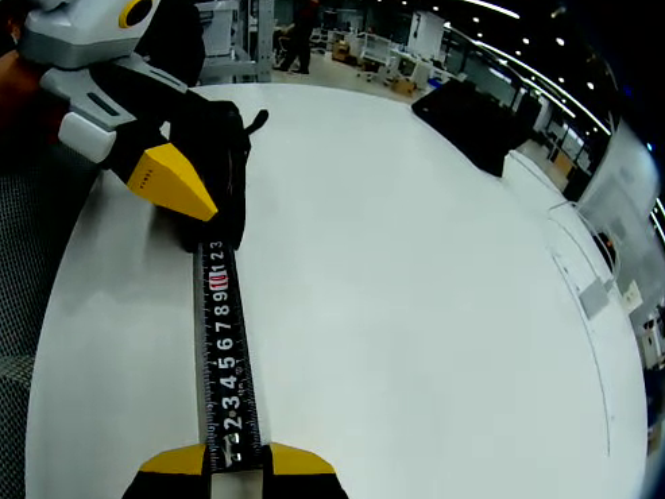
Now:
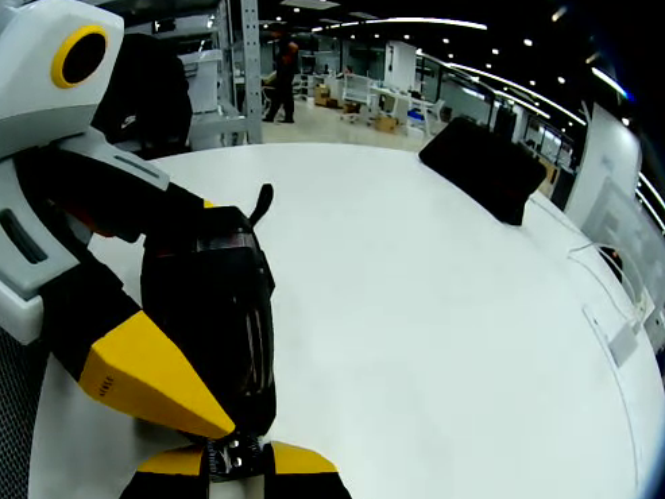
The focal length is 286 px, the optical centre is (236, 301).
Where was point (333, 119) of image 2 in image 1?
[350, 75]
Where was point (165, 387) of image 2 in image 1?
[178, 174]
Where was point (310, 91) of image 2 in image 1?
[329, 45]
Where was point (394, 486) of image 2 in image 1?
[339, 298]
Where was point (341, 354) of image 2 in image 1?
[303, 209]
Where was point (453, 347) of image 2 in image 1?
[399, 223]
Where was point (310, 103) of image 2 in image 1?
[328, 57]
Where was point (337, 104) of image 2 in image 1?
[356, 61]
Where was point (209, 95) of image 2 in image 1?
[223, 40]
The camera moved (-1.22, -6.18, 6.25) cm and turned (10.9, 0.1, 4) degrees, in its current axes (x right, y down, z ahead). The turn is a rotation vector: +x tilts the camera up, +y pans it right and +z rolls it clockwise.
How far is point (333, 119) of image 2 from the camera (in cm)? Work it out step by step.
Same point in image 1: (350, 75)
Lens distortion: too large to triangulate
Depth ≈ 323.9 cm
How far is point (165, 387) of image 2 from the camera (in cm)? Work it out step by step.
Same point in image 1: (178, 174)
Lens distortion: too large to triangulate
Depth ≈ 8.0 cm
